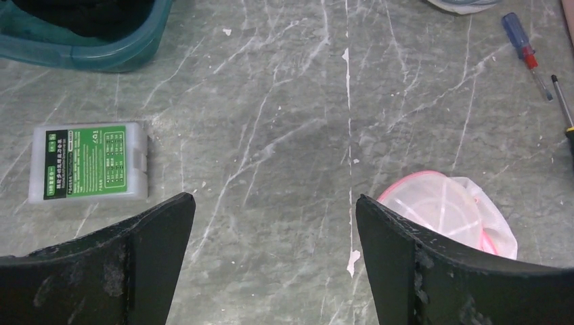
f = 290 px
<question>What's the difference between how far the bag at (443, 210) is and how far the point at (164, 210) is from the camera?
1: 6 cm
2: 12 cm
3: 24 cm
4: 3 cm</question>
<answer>3</answer>
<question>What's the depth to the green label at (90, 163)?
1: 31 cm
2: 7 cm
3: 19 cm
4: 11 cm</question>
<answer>1</answer>
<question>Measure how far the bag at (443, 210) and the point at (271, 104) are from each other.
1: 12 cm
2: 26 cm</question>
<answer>2</answer>
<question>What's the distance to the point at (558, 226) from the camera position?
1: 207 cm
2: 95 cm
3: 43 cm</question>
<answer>3</answer>
